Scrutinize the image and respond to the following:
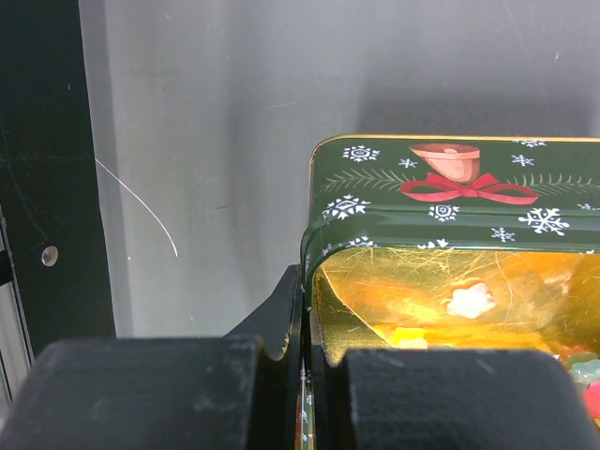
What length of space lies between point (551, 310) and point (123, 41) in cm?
23.8

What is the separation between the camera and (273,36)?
171mm

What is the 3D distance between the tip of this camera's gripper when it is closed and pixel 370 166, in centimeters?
5.4

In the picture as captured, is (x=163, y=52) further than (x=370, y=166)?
Yes

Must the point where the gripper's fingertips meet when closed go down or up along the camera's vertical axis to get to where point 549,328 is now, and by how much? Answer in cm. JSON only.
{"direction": "down", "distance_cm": 3.0}

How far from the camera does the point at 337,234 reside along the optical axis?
0.098 metres

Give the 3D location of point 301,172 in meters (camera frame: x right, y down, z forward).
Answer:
(-0.002, -0.028, 0.193)

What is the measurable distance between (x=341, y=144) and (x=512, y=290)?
0.107 m

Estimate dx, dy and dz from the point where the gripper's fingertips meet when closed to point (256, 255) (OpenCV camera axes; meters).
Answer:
(-0.028, -0.002, 0.058)

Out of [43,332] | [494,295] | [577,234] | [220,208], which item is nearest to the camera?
[577,234]

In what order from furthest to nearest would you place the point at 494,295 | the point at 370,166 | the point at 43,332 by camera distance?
the point at 494,295
the point at 43,332
the point at 370,166

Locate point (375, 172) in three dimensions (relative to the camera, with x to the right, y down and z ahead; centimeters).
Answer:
(2.2, -1.7, 11.3)

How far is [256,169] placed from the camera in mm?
192

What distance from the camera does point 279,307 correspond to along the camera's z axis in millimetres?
97

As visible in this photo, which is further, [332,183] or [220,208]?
[220,208]

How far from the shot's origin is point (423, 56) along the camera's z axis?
0.175 meters

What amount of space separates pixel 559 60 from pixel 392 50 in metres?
0.082

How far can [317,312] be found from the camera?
3.65 inches

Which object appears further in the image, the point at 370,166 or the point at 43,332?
the point at 43,332

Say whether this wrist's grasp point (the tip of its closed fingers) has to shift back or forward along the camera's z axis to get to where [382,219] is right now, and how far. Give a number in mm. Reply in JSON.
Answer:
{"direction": "back", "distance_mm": 50}

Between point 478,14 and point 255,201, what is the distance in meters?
0.140

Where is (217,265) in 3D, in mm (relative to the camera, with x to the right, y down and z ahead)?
(-50, 23, 209)

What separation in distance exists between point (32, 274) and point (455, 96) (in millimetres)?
200

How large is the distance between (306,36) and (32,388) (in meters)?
0.176

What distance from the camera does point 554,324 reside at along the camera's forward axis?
0.173 metres

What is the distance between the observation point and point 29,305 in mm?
135

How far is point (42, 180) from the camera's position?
0.135m
